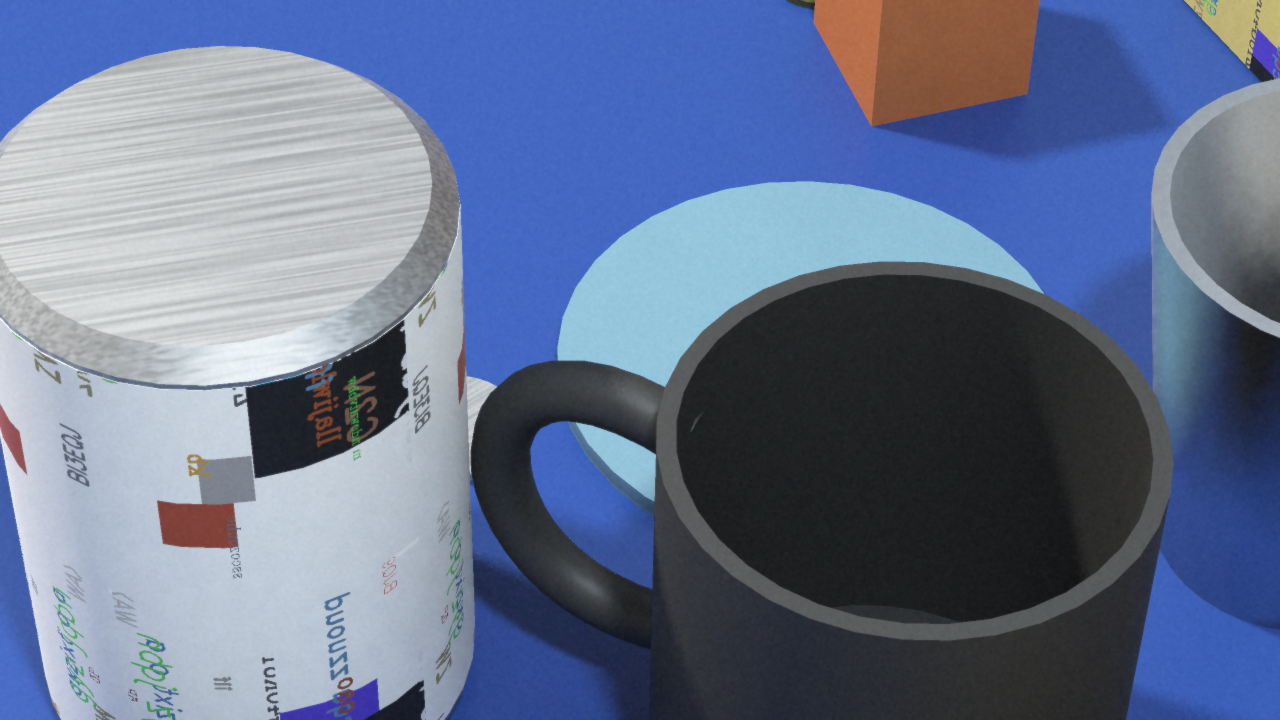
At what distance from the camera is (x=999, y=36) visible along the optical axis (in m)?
0.65

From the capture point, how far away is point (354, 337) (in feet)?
1.53

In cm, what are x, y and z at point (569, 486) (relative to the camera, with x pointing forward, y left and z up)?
(59.0, 1.3, -2.3)

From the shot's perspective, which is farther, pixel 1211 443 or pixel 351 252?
pixel 1211 443

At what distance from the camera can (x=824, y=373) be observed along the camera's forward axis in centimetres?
52.2

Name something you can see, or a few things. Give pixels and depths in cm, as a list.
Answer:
- mug (865, 503): 54.7 cm

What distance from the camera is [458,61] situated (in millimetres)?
673

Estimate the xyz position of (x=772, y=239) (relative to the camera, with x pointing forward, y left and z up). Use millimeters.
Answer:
(631, -26, 24)

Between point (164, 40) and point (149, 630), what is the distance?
207mm

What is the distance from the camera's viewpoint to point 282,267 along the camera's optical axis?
0.47m

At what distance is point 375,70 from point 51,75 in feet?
0.22

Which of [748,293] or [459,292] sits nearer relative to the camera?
[459,292]

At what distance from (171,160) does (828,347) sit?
0.358 feet

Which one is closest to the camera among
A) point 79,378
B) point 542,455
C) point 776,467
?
point 79,378

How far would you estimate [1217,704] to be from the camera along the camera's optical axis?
0.56m

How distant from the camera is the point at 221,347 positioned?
460 mm

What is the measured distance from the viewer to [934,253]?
629mm

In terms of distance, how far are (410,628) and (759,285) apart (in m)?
0.13
